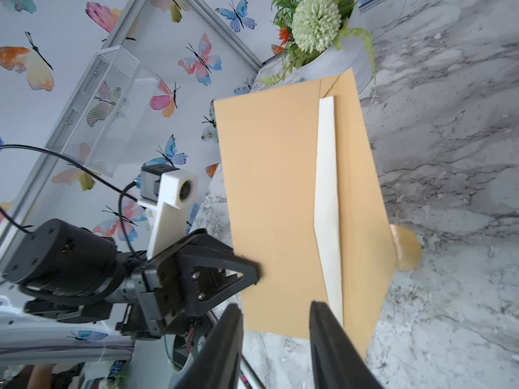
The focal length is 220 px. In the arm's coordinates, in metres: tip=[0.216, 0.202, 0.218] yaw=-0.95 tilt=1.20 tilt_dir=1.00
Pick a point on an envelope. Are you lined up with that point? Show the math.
Envelope: pixel (268, 122)
Spot straight below the gripper: (417, 336)
Offset right in the picture ≈ -0.005 m
Offset up in the picture ≈ 0.124 m
Picture right, in the arm's axes = (cos(yaw), sin(yaw)) = (cos(-0.95), sin(-0.95)) = (0.582, -0.813)
Picture up, in the arm's axes = (-sin(yaw), cos(yaw)) = (0.813, 0.582)
Move = offset right * picture right + offset up * picture up = -0.005 * (0.582, -0.813) + 0.124 * (0.813, 0.582) = (0.098, 0.076) m
New position = tip + move = (0.216, 0.202) + (0.098, 0.076) = (0.314, 0.278) m
Distance to move = sqrt(0.098^2 + 0.076^2) = 0.124 m
Lined up (within 0.02 m)? 0.124 >= 0.02, so no
